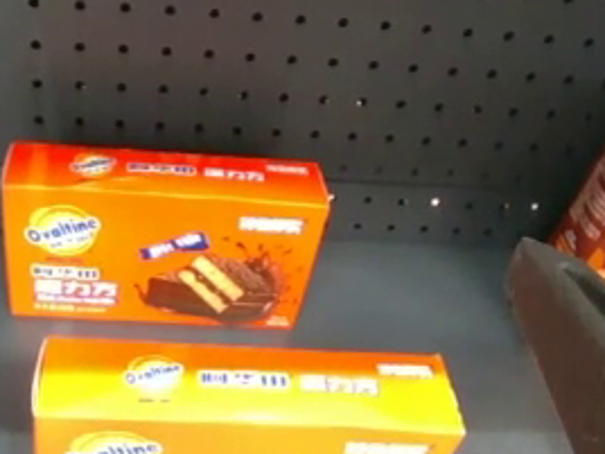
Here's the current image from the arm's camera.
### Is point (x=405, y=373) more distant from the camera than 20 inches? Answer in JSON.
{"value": false}

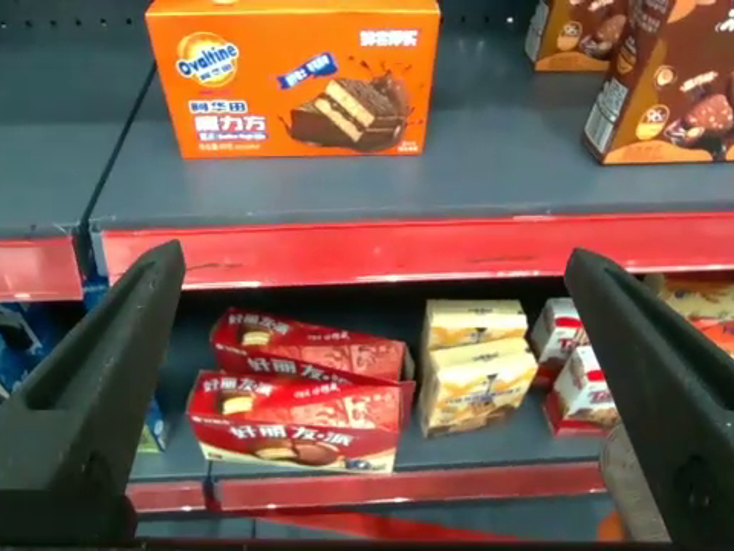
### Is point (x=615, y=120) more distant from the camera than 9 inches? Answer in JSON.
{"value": true}

